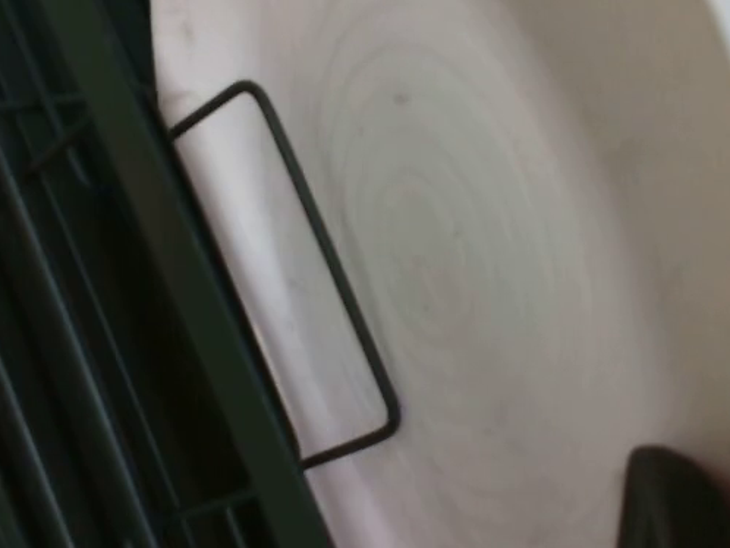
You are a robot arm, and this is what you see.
**Estimate, in the real 3D scene, the distance from the point at (134, 334) to the point at (182, 90). Measure in mm. No need to be exact. Just the number.**
66

**Estimate, in the real 3D scene, the distance from the point at (288, 537) to the point at (515, 528). Measure in mm. No need to be exact. Just the number.**
44

**Estimate, in the real 3D scene, the distance from the point at (271, 331) to the point at (112, 60). Measure in mm. No need to be exact. Just the number.**
80

**What depth would a depth sensor at the camera report for the point at (134, 334)? Measure in mm. No need to be exact. Just the number.**
232

**Range to the point at (288, 537)? Measure in mm. No need to be exact. Just the number.**
142

**Camera-to-point at (271, 331) range? Measure in mm. No need to be exact. Just the number.**
210

**Along the viewing direction, how far away is the point at (182, 90)? Measure in mm. No need to be exact. Just the number.**
207

